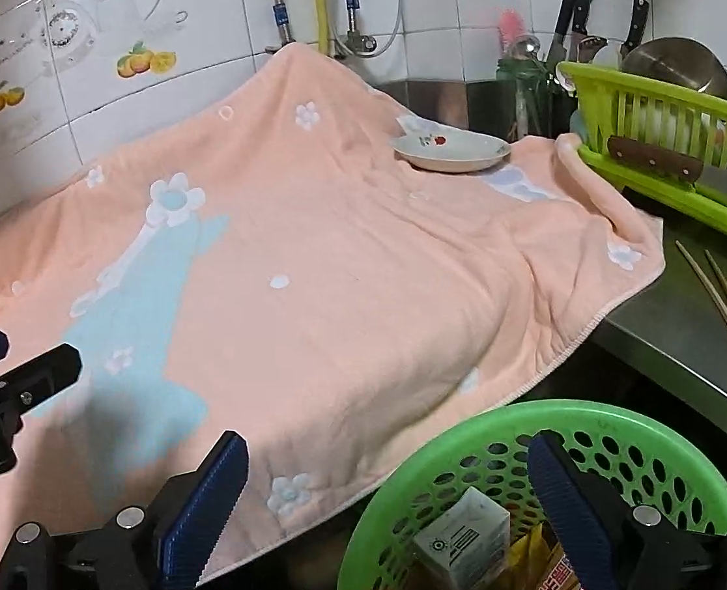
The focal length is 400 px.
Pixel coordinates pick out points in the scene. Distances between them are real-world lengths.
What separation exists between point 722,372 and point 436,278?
0.261 meters

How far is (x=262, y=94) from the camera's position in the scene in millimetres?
577

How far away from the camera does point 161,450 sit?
0.796ft

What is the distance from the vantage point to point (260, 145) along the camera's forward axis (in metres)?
0.588

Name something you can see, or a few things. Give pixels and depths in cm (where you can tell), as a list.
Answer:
- steel counter (679, 342): 25.0 cm
- grey-white box (468, 537)

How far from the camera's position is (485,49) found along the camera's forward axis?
0.656 m

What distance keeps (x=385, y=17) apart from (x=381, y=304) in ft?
2.230

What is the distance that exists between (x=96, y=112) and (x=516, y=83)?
721 millimetres

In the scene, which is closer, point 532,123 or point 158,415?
point 158,415

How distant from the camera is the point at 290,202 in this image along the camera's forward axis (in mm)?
524

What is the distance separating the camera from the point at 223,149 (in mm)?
578

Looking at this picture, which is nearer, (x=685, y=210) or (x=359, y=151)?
(x=685, y=210)

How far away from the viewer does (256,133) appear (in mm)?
582

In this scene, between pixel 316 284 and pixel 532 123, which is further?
pixel 532 123

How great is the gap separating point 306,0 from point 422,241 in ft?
1.839

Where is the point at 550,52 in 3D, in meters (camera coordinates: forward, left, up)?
(0.619, -0.355, 0.485)

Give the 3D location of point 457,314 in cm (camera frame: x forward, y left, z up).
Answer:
(30.6, -7.3, -1.5)

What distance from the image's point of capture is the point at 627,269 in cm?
31.9
